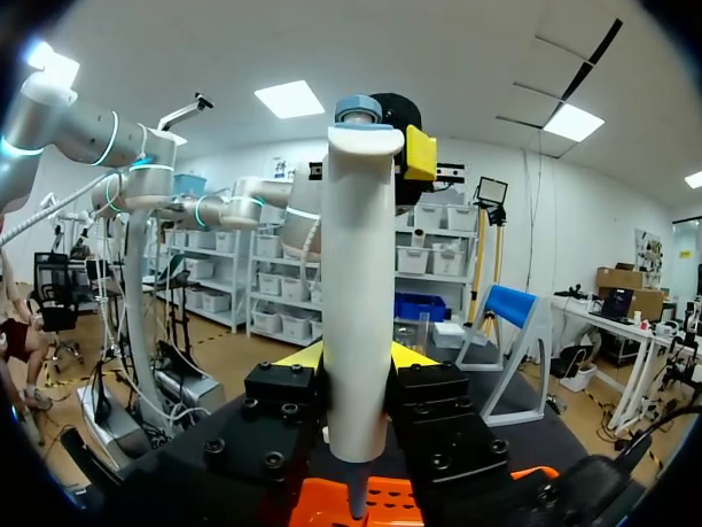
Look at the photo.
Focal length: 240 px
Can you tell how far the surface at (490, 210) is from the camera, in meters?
Somewhere near 2.104 m.
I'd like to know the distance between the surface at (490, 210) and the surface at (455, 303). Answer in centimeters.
About 109.7 cm apart.
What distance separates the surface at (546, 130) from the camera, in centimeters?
I'd say 167.6 cm.
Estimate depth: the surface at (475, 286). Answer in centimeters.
Around 191.1 cm.
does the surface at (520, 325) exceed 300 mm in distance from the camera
Yes.
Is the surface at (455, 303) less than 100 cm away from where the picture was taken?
No.
